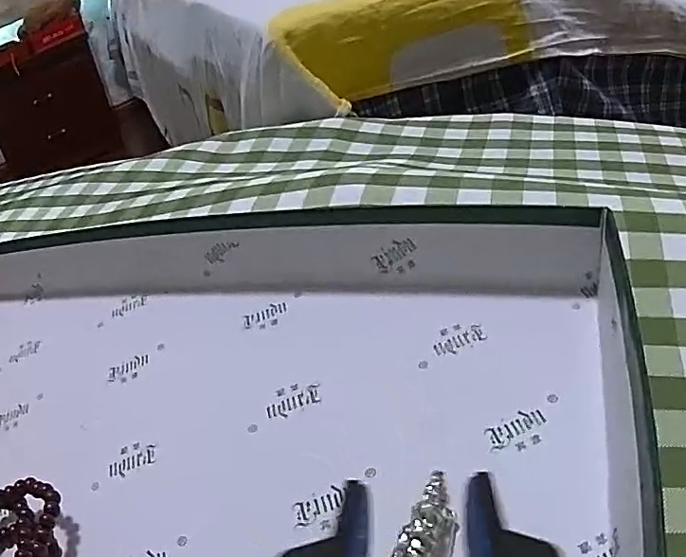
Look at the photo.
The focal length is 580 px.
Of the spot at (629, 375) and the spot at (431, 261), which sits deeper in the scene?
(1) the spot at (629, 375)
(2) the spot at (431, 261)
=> 2
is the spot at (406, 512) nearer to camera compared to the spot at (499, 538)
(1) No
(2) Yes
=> 1
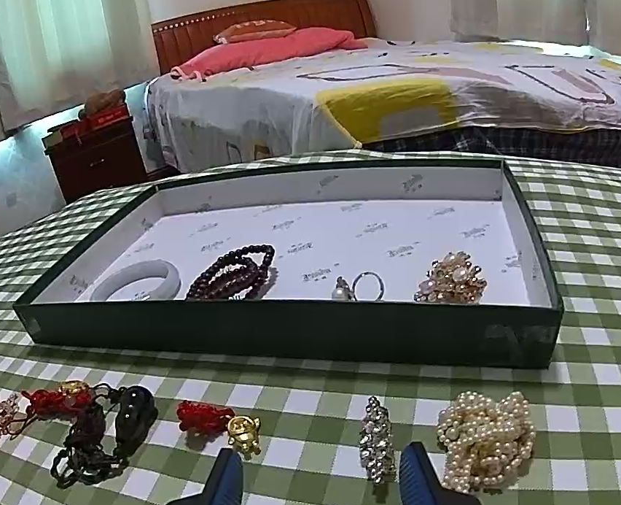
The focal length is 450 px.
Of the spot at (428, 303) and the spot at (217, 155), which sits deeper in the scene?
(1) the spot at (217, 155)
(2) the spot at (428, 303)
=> 1
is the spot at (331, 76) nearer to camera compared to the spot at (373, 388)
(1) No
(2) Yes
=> 1
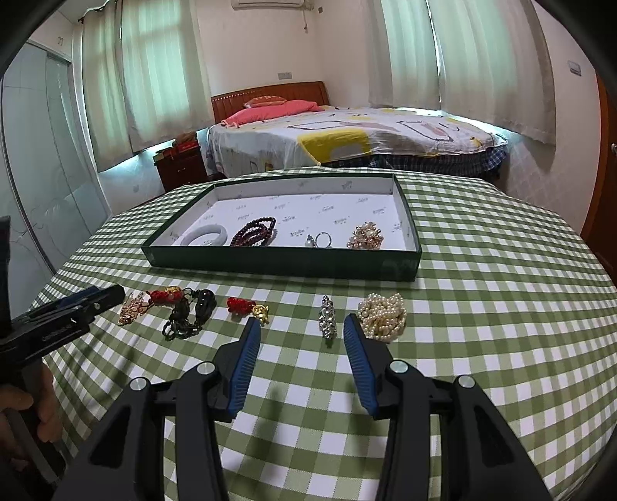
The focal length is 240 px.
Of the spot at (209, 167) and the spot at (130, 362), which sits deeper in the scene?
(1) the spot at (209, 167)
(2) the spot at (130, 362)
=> 1
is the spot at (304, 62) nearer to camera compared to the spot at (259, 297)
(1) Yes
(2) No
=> 2
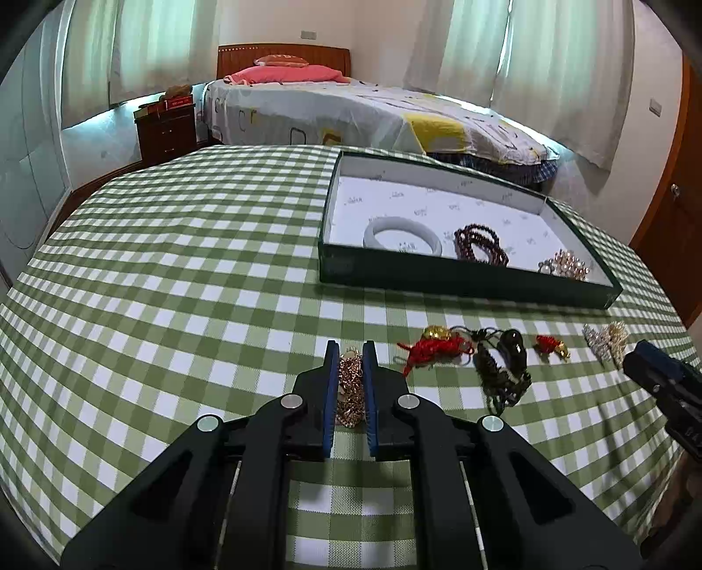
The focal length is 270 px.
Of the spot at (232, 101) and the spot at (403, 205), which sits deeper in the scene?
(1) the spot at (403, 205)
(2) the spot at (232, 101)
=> 2
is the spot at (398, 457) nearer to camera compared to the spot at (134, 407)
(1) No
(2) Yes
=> 2
